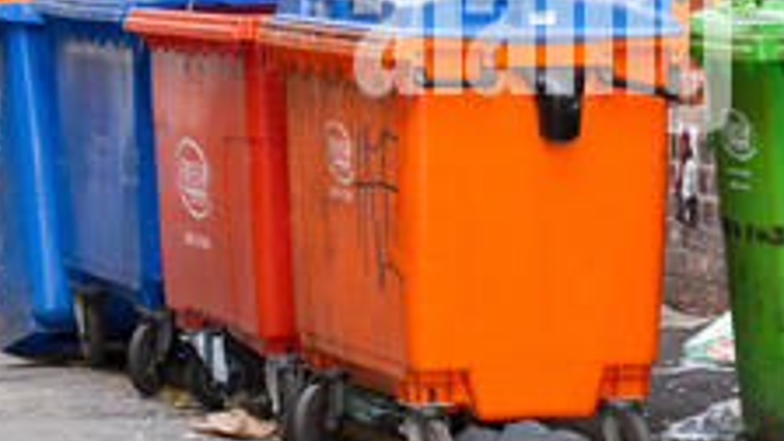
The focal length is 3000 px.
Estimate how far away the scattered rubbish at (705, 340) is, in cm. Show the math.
Edge pixels: (683, 346), (735, 346)
Real size ≈ 19.3 cm
Size in the image = 735 - 683 = 52 px
Distance from the camera = focal length * real size / size in the image = 3000 * 19.3 / 52 = 1113.5 cm
